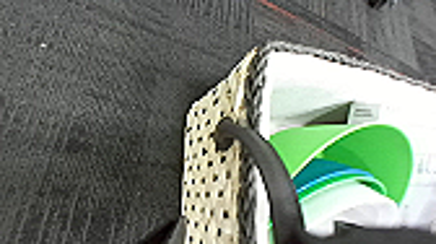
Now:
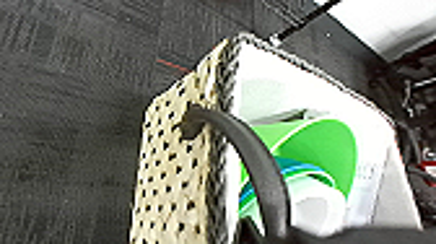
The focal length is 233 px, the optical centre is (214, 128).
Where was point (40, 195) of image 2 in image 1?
[97, 178]
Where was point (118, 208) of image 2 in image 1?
hidden
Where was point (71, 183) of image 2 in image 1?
[145, 162]
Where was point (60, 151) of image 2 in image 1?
[130, 111]
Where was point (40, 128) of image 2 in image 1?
[101, 71]
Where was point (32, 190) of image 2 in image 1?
[86, 169]
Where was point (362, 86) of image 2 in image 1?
out of view
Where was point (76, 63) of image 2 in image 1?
out of view
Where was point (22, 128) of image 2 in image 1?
[75, 68]
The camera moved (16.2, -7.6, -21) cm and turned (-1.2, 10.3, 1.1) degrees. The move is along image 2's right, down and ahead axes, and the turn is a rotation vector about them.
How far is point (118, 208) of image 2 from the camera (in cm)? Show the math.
In image 1: hidden, so can't triangulate
Estimated depth ≈ 52.5 cm
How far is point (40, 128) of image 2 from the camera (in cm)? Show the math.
In image 1: (101, 71)
Lens distortion: small
Corrected for the turn = (101, 71) rotated by (1.2, -10.3, -1.1) degrees = (41, 62)
Parallax in y = 62 - 128 = -66 px
Pixels from centre = 62 - 128 = -66 px
Depth = (focal length × move down - pixels from centre × move ahead) / parallax = (233 × (-7.6) - (-66) × (-21)) / (-66) = (-1770.8 - 1386) / (-66) = -3156.8 / (-66) = 47.8 cm
